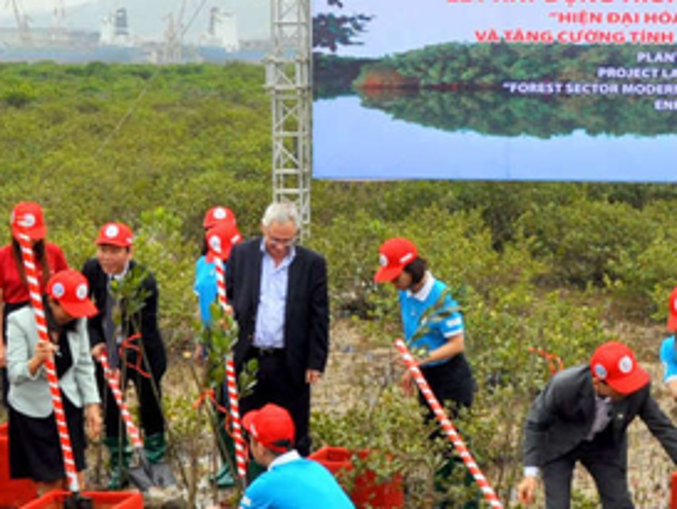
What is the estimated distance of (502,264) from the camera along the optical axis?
1194cm

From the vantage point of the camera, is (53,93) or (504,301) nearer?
(504,301)

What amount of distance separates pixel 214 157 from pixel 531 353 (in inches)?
582

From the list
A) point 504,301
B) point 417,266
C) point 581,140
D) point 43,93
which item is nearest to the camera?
point 417,266

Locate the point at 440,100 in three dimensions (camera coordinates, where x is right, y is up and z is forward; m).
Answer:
(0.95, 1.44, 12.50)

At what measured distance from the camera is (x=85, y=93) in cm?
4189

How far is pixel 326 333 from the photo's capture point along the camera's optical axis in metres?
6.72

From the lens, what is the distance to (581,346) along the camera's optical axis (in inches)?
285

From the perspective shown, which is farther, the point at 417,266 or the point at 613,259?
the point at 613,259

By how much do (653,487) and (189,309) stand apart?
12.1 ft

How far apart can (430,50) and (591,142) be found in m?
1.74

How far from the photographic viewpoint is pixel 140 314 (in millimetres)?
6965

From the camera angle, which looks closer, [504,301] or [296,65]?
[504,301]

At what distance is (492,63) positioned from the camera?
1241 centimetres

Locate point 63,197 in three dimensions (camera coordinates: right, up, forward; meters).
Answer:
(-3.53, 0.75, 17.92)

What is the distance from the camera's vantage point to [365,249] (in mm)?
12386

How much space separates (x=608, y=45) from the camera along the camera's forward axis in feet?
40.1

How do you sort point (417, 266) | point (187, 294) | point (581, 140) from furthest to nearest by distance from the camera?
1. point (581, 140)
2. point (187, 294)
3. point (417, 266)

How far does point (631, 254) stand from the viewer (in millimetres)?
13246

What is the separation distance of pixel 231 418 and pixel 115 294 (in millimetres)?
798

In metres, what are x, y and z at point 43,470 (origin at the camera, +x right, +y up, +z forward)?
(-1.38, -1.02, 6.56)

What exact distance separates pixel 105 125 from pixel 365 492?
24506 millimetres

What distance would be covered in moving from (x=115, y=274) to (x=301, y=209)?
20.5ft
